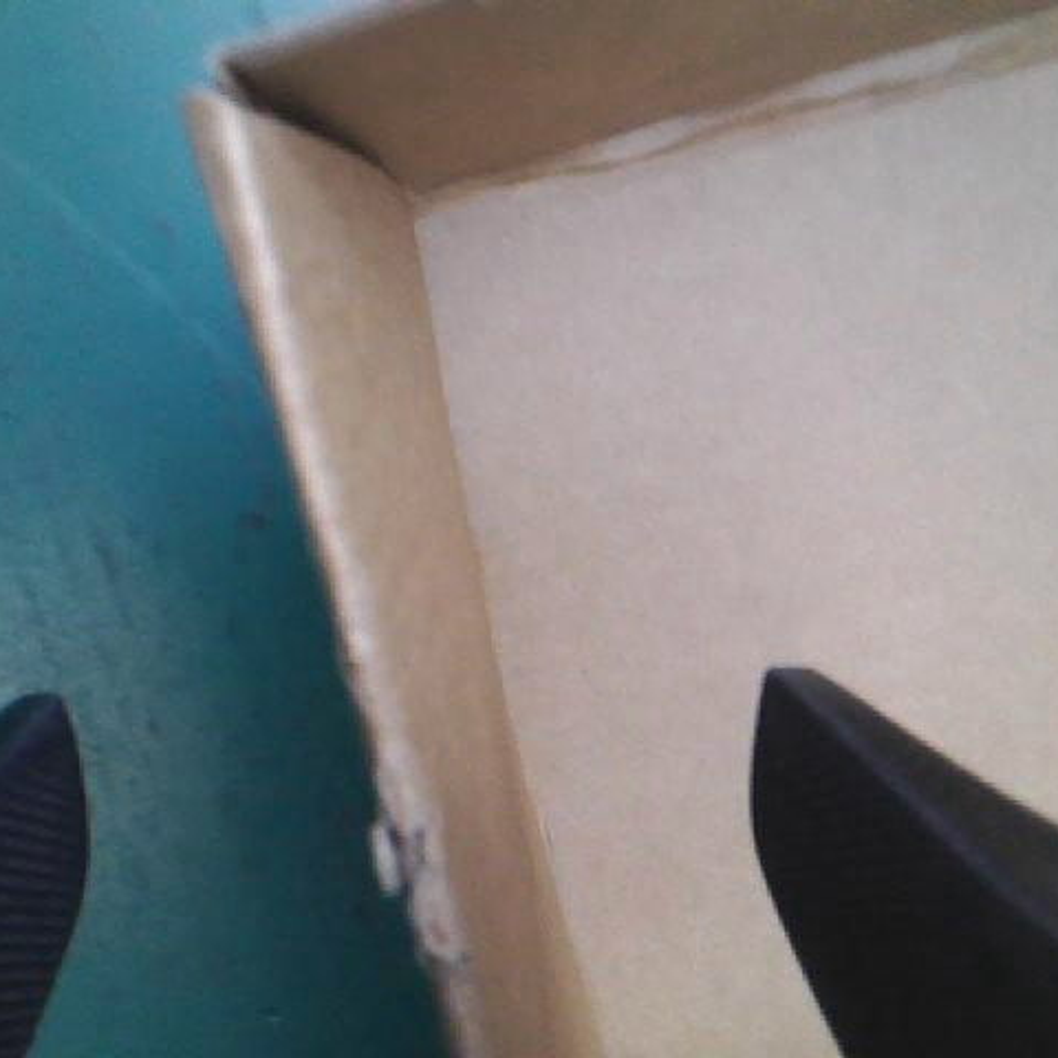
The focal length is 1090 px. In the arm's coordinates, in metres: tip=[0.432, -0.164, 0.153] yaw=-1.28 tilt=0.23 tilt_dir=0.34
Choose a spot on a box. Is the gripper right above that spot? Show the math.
Box: pixel (686, 325)
Spot straight below the gripper: (418, 595)
Offset right in the image ≈ 0.046 m
Offset up in the image ≈ 0.046 m
Image right, in the arm's axes = (cos(yaw), sin(yaw)) = (cos(-1.28), sin(-1.28)) = (0.287, -0.958)
Image up, in the arm's axes = (-sin(yaw), cos(yaw)) = (0.958, 0.287)
Move = offset right × image right + offset up × image up = 0.046 × (0.287, -0.958) + 0.046 × (0.958, 0.287) = (0.057, -0.031) m
Target = tip + move = (0.432, -0.164) + (0.057, -0.031) = (0.489, -0.195) m
Distance to move = √(0.057² + (-0.031)²) = 0.065 m
Lined up (within 0.02 m)? 0.065 ≥ 0.02, so no
